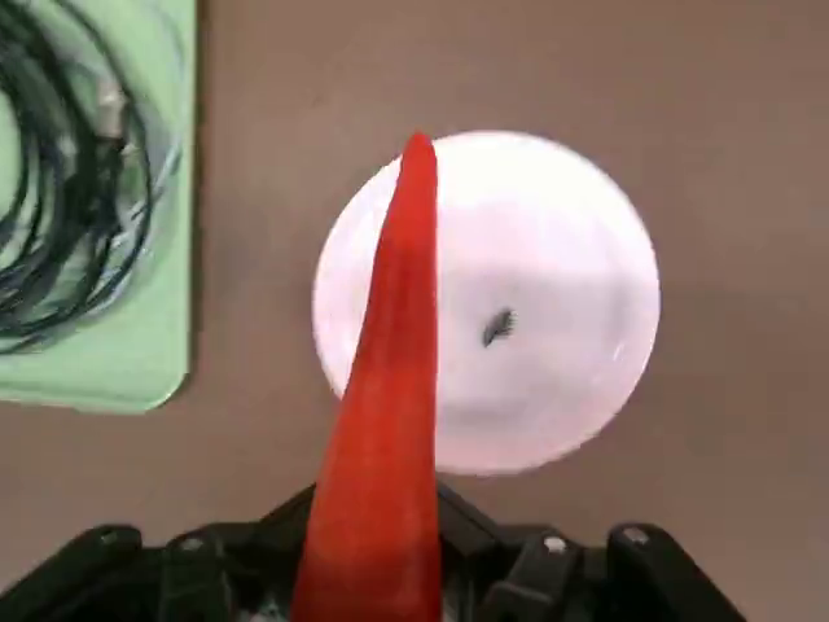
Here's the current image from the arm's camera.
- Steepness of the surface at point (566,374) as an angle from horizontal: 7 deg
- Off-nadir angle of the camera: 9 deg
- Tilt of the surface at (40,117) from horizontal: 29 deg
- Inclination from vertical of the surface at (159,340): 89 deg
